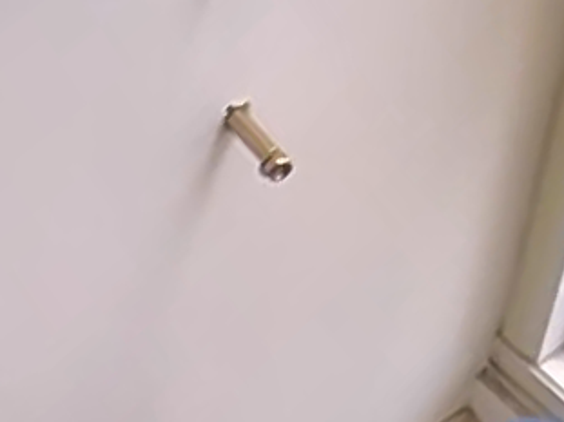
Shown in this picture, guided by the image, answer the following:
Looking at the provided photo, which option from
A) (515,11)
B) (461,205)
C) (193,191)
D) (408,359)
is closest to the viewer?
(193,191)

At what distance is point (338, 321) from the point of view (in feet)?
3.179

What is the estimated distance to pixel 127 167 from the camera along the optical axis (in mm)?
653

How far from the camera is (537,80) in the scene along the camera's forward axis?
0.842m

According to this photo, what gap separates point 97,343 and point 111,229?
102 millimetres

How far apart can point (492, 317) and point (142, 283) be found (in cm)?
41.6

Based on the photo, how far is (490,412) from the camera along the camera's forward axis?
3.614ft

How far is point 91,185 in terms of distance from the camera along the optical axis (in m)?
0.656

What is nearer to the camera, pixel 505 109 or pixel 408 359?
pixel 505 109

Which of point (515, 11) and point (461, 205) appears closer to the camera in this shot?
point (515, 11)

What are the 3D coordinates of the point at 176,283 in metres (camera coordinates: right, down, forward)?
(-0.078, 0.054, 0.760)

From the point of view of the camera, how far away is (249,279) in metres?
0.861

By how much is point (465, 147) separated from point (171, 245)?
0.301 meters

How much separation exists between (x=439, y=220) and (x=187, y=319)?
0.876ft

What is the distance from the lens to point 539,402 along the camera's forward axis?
3.423 feet

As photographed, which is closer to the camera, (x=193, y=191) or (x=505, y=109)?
(x=193, y=191)

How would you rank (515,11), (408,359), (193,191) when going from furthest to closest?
1. (408,359)
2. (515,11)
3. (193,191)

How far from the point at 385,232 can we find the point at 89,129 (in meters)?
0.389

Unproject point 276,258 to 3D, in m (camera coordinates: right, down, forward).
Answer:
(-0.005, 0.039, 0.856)

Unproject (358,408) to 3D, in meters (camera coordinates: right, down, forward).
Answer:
(0.075, 0.195, 1.026)

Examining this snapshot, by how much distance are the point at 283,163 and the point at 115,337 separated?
0.233m

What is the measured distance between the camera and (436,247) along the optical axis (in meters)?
0.951

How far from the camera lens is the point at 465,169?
0.905m
